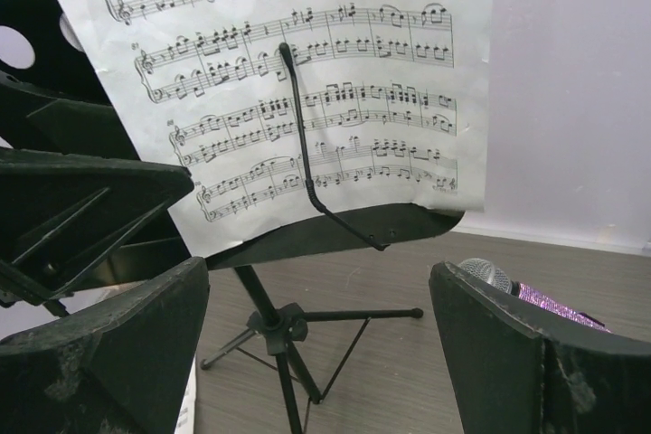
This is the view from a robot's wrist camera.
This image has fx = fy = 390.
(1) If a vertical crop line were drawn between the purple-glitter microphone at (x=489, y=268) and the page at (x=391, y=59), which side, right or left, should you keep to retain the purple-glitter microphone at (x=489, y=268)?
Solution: right
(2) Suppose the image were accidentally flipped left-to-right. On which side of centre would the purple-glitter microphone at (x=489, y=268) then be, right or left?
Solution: left
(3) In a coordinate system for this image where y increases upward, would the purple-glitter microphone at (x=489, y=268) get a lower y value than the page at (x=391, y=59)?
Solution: yes
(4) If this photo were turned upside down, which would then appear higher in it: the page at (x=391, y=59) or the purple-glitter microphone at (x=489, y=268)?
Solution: the purple-glitter microphone
